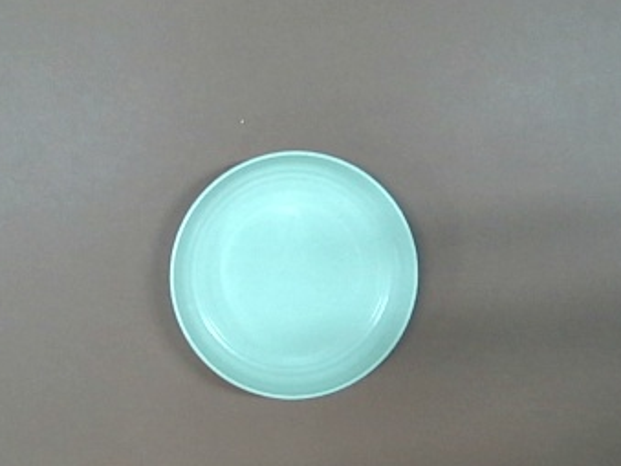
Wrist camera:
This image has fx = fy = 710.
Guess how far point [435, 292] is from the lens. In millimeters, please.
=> 541 mm
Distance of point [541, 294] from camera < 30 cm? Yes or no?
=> No
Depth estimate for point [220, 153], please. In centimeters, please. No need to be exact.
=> 53 cm
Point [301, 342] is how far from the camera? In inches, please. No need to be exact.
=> 21 in
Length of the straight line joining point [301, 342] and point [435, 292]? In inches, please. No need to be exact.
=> 4 in
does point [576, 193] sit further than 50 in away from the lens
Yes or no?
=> No
